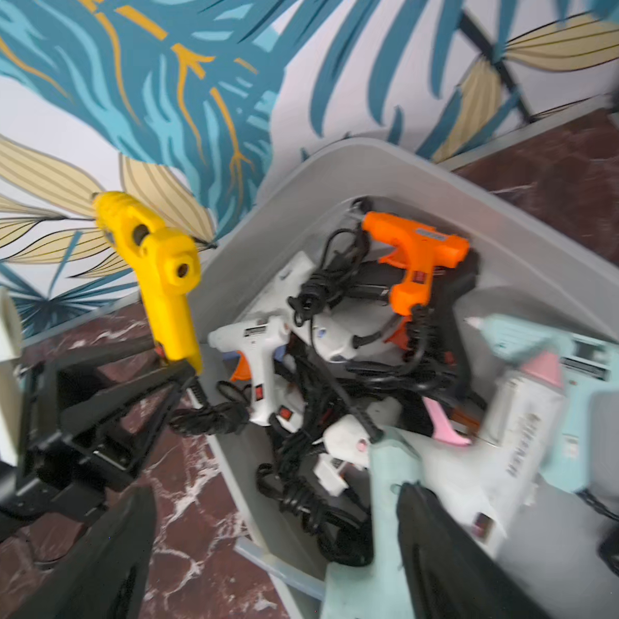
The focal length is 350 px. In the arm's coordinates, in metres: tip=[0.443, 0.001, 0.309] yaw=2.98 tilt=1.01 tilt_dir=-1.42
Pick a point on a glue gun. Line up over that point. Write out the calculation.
Glue gun: at (592, 359)
Where the gripper would land: (410, 499)
Gap right in the picture ~ 0.155 m
Gap up in the picture ~ 0.091 m
Picture right, in the arm's axes = (cos(yaw), sin(yaw)) = (cos(2.98), sin(2.98)) = (-0.987, 0.161)
Picture up, in the arm's axes = (-sin(yaw), cos(yaw)) = (-0.161, -0.987)
Move = gap right * picture right + gap up * picture up = 0.155 * (-0.987, 0.161) + 0.091 * (-0.161, -0.987) = (-0.168, -0.065) m
New position = tip + move = (0.443, 0.001) + (-0.168, -0.065) = (0.275, -0.064) m
Length of the move = sqrt((-0.168)**2 + (-0.065)**2) = 0.180 m
Lined up to begin with (within 0.02 m)? 0.180 >= 0.02, so no
